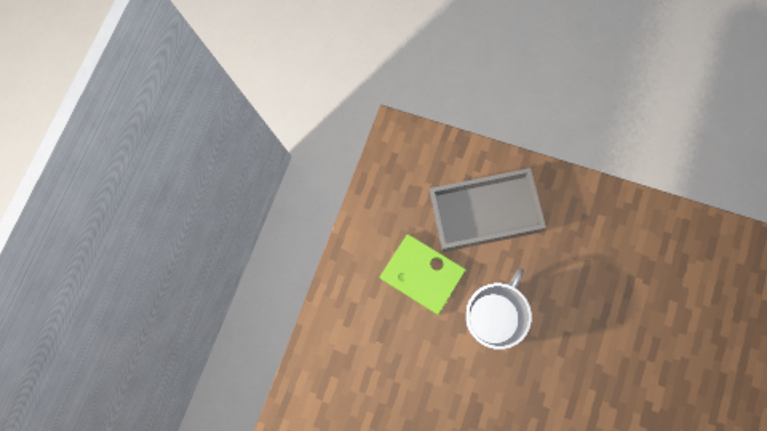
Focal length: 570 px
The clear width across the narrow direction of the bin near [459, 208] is 9 centimetres.
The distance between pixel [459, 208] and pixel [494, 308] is 17 centimetres.
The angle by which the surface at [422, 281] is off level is 0°.
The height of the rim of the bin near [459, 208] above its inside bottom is 3 centimetres.
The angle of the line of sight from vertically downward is 14°.
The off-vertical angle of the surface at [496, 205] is 90°.
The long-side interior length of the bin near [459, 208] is 15 centimetres.
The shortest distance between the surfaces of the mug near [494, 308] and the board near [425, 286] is 3 centimetres.
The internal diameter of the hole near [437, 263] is 2 centimetres.
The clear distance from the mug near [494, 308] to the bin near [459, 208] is 5 centimetres.
